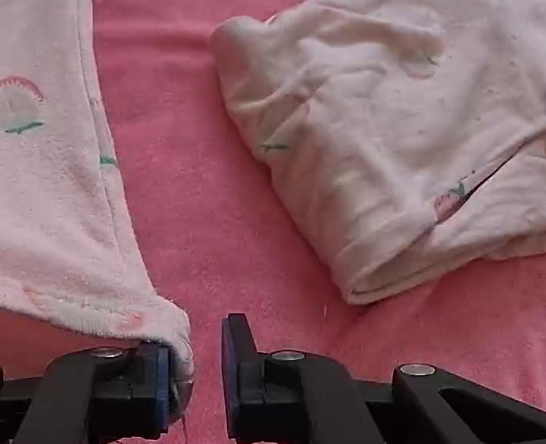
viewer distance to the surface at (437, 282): 33cm
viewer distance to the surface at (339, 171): 29cm
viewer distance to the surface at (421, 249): 30cm
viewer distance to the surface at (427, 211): 31cm
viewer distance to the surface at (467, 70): 40cm
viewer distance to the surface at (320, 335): 29cm
